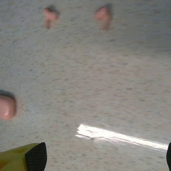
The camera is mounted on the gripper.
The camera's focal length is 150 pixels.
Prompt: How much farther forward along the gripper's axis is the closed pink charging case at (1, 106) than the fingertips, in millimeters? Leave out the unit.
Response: 169

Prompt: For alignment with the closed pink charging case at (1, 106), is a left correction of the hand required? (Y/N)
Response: Y

